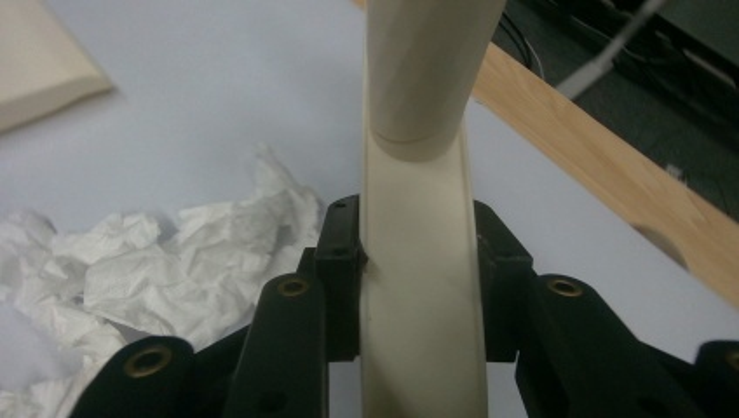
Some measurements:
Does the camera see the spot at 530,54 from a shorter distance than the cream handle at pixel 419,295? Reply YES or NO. NO
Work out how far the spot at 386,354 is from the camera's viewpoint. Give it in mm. Approximately 78 millimetres
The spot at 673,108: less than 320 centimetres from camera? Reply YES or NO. YES
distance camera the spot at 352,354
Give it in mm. Approximately 83 millimetres
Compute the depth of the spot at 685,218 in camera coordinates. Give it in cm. Approximately 27.1 centimetres
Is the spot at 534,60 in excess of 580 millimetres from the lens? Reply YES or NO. YES
